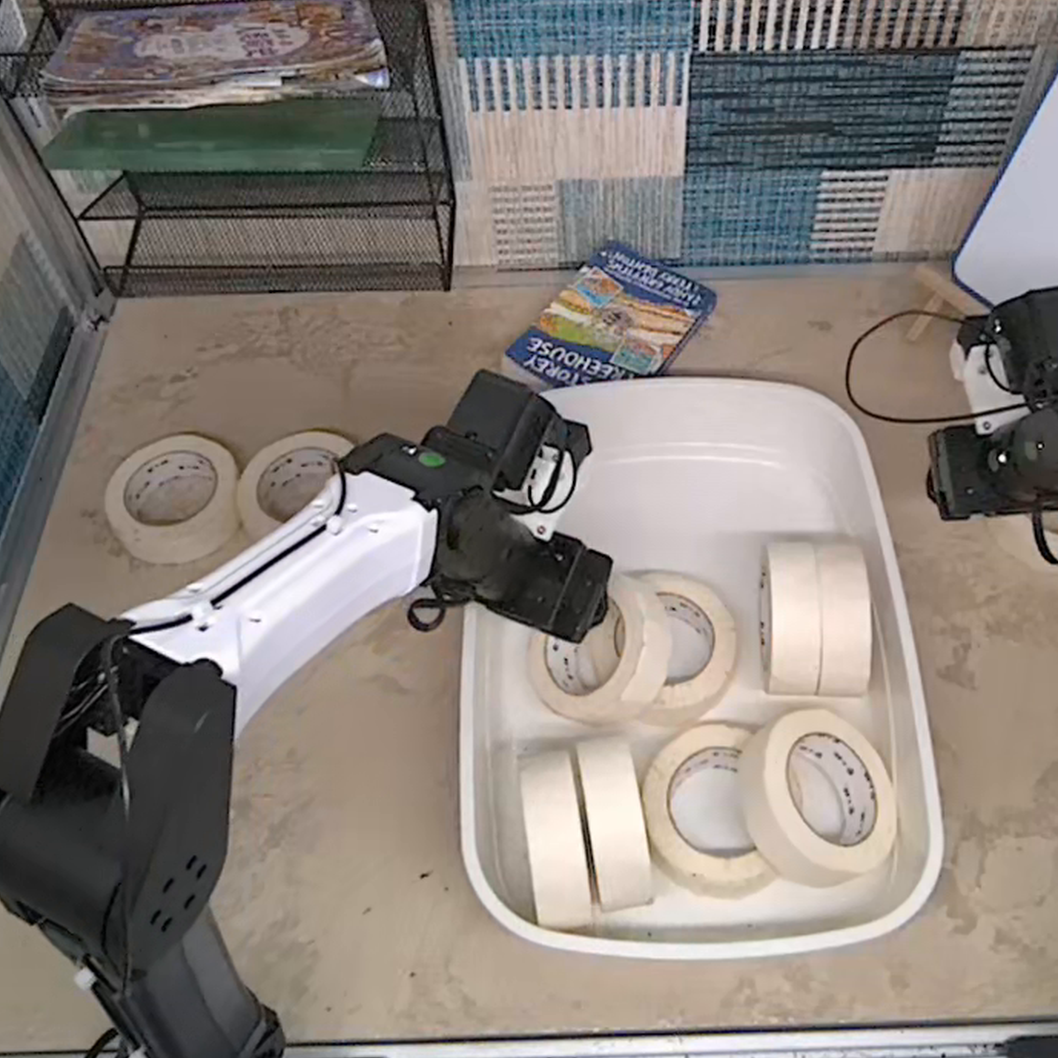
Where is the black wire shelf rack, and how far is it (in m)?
(321, 166), 0.955 m
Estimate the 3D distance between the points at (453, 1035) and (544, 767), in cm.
19.1
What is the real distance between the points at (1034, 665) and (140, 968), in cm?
72.4
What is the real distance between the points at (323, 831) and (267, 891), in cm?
5.4
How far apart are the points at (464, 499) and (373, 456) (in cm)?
5.8
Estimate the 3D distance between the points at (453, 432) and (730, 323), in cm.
52.7
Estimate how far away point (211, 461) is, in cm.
104.9
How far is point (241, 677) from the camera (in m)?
0.496
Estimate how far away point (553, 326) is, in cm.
115.8
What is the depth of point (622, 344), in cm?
115.0
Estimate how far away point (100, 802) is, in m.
0.485
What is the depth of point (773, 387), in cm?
101.6
